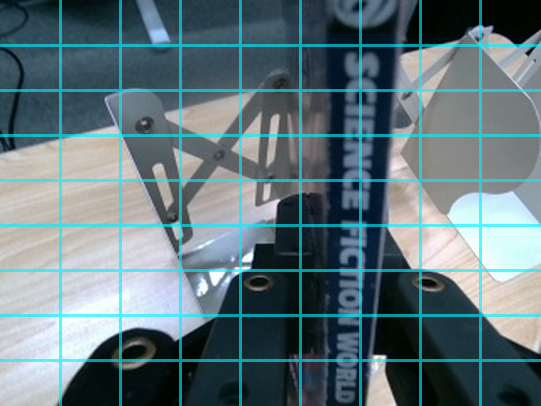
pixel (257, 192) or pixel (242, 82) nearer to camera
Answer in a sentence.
Pixel (257, 192) is nearer the lens.

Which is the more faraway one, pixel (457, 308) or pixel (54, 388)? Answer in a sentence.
Pixel (54, 388), it's more distant.

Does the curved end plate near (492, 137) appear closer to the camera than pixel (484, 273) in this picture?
Yes.

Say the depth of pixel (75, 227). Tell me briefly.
About 316 millimetres from the camera.

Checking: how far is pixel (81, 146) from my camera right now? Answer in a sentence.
I'd say 361 millimetres.

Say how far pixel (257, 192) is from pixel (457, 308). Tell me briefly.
Best guess: 237 millimetres.

